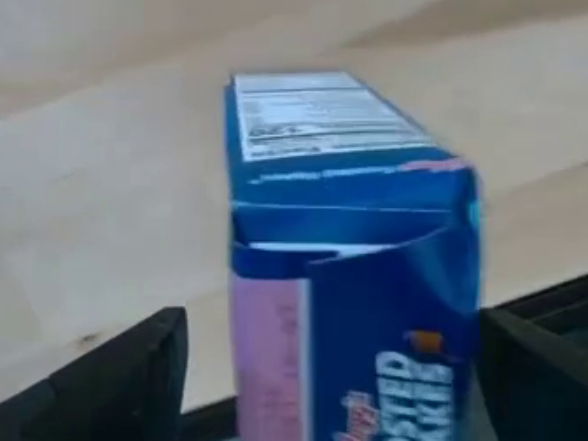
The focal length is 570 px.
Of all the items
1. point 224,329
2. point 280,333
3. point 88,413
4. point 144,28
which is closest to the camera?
point 88,413

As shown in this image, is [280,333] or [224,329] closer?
[280,333]

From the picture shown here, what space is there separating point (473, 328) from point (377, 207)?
0.083 ft

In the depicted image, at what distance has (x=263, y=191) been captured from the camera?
8.7 centimetres

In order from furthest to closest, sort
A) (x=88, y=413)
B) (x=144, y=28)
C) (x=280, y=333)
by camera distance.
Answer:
(x=144, y=28)
(x=280, y=333)
(x=88, y=413)

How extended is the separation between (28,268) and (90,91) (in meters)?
0.072

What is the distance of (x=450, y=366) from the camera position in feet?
0.288

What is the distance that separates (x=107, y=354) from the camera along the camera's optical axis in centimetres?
8.0

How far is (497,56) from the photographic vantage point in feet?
0.651

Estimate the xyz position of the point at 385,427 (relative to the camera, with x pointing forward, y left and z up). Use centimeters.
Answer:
(9.1, -1.5, -3.4)

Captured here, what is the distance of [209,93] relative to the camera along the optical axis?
0.625 feet

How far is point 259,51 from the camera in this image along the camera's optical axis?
187 millimetres

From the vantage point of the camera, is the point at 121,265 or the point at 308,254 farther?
the point at 121,265

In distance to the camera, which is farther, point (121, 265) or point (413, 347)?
point (121, 265)

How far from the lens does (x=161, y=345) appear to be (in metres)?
0.086

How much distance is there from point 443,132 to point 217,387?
141 millimetres

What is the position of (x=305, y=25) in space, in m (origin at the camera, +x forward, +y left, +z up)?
(0.185, -0.004, 0.063)

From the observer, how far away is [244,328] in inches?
3.45

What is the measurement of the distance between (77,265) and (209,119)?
7.4cm

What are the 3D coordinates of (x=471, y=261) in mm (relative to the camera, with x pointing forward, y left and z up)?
(86, -27, -6)

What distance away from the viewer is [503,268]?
0.776ft

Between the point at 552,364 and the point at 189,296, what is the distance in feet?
0.532

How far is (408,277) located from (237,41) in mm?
127
